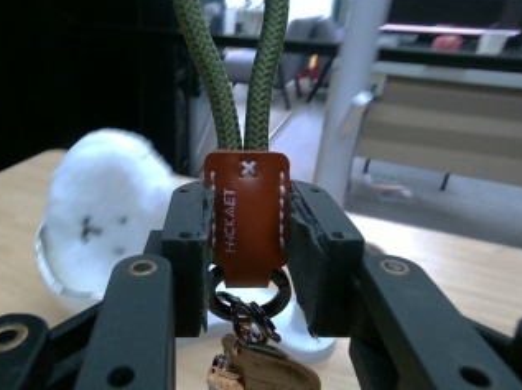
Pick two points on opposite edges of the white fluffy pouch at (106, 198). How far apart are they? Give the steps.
Actual span ≈ 12.6 cm
Opposite edges: (44, 277), (150, 145)
Apparent span = √((150 − 44)² + (277 − 145)²) = 169 px
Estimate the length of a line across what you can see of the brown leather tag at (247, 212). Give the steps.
Actual span ≈ 3.6 cm
Opposite edges: (247, 152), (247, 285)
Apparent span = 285 − 152 = 133 px
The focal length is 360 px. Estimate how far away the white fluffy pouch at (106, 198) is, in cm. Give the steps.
Distance = focal length × actual span / apparent span = 360 × 12.6 / 169 = 26.8 cm
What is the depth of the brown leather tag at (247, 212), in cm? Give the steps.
Distance = focal length × actual span / apparent span = 360 × 3.6 / 133 = 9.7 cm
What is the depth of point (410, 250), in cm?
42.3
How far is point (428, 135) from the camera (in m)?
1.38
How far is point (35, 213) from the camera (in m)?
0.47
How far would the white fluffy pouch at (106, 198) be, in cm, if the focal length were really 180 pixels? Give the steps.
Distance = focal length × actual span / apparent span = 180 × 12.6 / 169 = 13.4 cm
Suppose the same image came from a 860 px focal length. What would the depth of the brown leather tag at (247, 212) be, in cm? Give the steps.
Distance = focal length × actual span / apparent span = 860 × 3.6 / 133 = 23.3 cm
